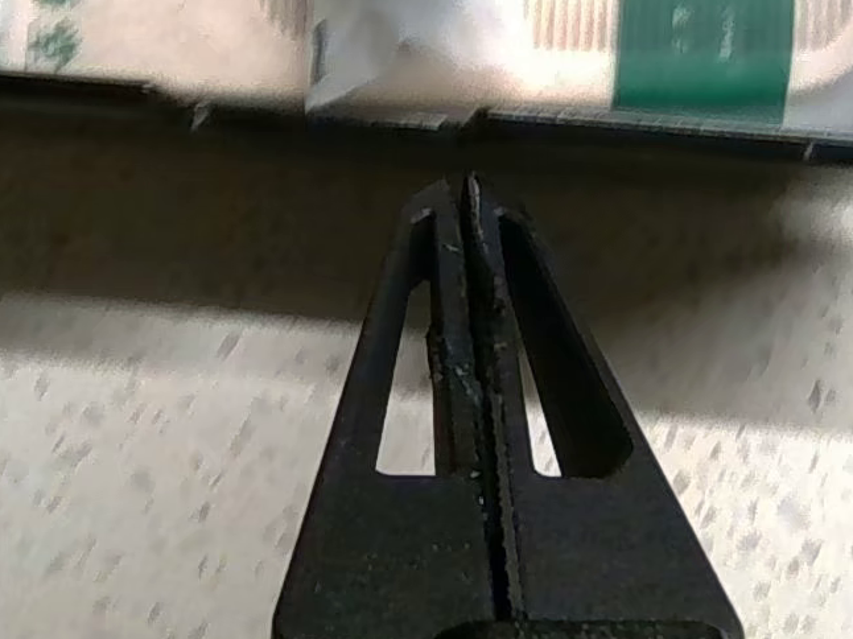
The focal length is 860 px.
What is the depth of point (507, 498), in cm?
8.1
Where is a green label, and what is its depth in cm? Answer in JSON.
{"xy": [705, 33], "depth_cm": 14.2}
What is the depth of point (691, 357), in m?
0.17
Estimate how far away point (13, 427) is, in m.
0.17
